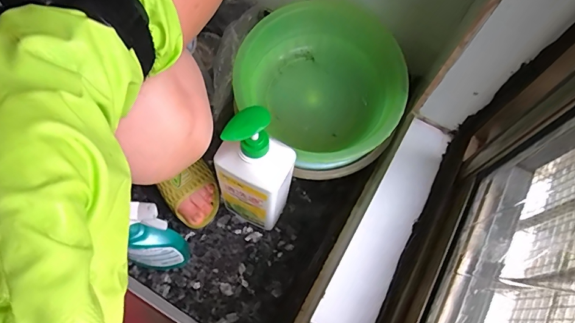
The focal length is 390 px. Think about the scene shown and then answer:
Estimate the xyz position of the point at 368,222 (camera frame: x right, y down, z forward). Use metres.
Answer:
(0.127, 0.097, 0.632)

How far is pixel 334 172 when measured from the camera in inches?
24.72

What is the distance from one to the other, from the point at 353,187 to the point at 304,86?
7.71 inches

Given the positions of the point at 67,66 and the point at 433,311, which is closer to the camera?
the point at 67,66

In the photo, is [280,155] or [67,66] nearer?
[67,66]

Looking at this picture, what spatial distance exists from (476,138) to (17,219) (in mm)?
620

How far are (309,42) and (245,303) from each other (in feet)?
1.516

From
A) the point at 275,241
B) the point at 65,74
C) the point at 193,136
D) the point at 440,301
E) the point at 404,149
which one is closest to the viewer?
the point at 65,74

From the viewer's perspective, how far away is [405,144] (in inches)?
24.27

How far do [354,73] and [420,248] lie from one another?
0.310 metres

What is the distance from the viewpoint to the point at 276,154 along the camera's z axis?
0.501m

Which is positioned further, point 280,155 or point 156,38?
point 280,155

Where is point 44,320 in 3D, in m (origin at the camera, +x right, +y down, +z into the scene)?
(-0.068, 0.044, 0.104)

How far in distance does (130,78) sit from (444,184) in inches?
18.77

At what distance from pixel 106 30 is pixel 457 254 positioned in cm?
43.2

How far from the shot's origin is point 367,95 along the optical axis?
660 mm

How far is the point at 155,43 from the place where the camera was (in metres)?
0.224

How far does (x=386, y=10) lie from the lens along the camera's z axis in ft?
2.556

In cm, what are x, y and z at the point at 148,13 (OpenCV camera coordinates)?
(-7.9, -8.4, 21.8)

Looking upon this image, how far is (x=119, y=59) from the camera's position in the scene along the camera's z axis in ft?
0.611

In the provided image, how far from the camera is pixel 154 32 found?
8.75 inches

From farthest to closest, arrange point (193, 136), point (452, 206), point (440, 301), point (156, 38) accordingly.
point (452, 206) → point (440, 301) → point (193, 136) → point (156, 38)

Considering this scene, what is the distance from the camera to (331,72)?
0.701 m
